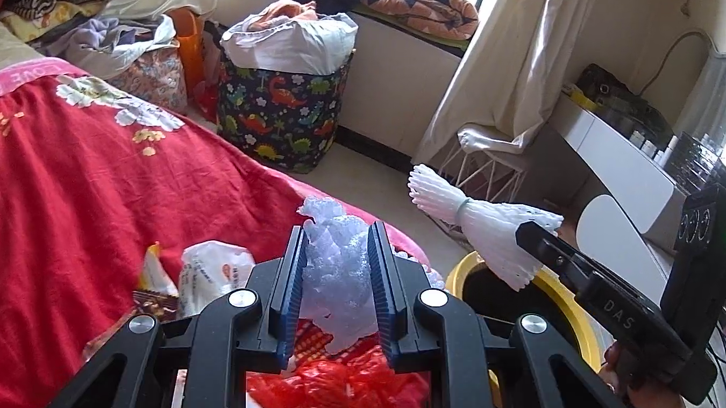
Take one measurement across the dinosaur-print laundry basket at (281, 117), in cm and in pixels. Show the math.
Actual size ≈ 50.2 cm
Opposite edges: (218, 104), (338, 112)
Size in pixels = √((338 - 218)² + (112 - 104)²) = 120 px
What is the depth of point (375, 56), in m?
1.46
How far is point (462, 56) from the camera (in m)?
1.35
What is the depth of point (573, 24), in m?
0.98
